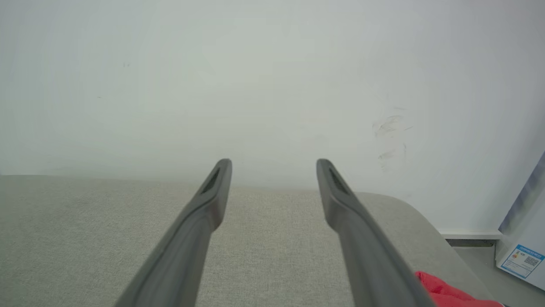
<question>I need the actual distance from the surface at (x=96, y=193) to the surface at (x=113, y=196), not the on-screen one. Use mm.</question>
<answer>They're about 49 mm apart.</answer>
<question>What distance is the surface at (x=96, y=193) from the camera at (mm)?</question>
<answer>Around 441 mm.</answer>
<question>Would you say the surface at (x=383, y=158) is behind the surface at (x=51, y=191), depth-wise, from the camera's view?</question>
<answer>Yes</answer>
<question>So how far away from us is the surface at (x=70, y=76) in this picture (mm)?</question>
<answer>It's about 582 mm away.</answer>
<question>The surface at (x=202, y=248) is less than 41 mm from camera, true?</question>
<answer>No</answer>
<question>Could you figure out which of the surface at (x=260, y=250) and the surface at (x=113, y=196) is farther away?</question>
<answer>The surface at (x=113, y=196) is further.</answer>
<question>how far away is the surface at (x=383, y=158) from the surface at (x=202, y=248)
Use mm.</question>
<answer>Approximately 679 mm.</answer>
